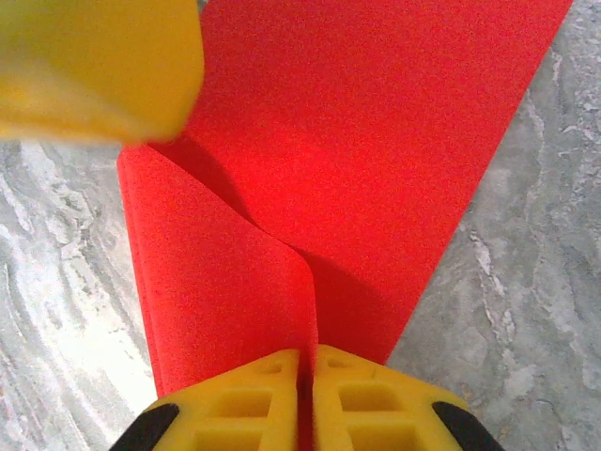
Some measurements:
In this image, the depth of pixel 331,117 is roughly 0.105 meters.
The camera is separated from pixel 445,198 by 0.099 meters.
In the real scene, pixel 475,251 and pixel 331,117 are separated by 0.054 meters, point to point.
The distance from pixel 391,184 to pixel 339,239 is 0.020 meters.
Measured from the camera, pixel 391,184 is 0.100 meters away.
